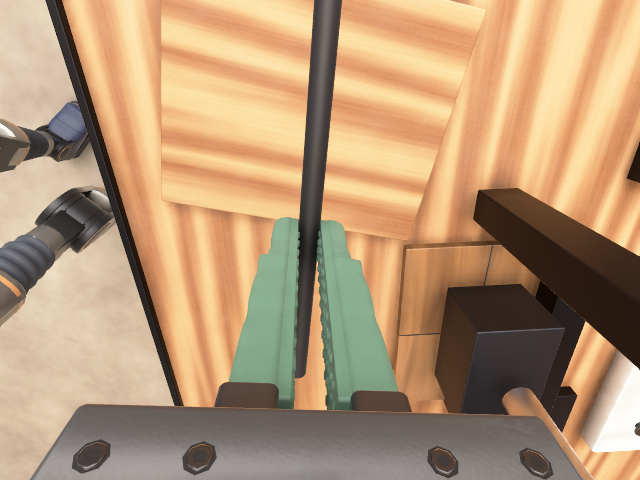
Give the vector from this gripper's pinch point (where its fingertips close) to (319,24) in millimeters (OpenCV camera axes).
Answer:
(6, -73, -46)

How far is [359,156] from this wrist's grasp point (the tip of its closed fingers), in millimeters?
243

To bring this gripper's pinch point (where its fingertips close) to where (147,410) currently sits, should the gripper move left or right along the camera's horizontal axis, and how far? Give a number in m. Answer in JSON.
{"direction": "left", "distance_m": 0.023}

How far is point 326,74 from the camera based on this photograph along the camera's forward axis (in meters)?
0.13

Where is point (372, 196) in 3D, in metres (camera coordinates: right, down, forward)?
(0.062, -0.051, 0.409)

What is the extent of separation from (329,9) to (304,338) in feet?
0.48

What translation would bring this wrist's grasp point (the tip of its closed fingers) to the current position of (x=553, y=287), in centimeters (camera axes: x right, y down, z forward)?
(20.3, 4.3, 12.7)

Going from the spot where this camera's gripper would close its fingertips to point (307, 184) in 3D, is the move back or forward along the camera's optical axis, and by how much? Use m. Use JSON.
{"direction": "back", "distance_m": 0.021}

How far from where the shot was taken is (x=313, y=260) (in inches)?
6.47

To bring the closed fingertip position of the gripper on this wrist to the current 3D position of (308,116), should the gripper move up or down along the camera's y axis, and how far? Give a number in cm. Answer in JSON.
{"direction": "up", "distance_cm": 4.6}

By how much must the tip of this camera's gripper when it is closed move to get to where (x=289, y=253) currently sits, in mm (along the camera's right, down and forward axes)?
(-6, 8, -36)

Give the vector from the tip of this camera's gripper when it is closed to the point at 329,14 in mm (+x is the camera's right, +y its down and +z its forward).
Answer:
(9, -75, -48)

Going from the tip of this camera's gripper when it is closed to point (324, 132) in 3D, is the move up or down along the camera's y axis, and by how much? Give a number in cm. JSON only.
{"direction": "up", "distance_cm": 4.0}

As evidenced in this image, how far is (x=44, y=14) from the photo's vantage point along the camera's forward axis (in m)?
1.00

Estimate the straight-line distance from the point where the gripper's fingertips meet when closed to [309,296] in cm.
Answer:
3.1

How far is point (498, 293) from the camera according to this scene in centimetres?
44.8

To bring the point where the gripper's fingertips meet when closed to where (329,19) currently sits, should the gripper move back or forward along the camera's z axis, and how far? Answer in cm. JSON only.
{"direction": "back", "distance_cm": 4.7}

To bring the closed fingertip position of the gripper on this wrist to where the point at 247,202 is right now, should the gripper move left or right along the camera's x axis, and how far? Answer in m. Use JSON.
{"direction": "left", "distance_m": 0.079}
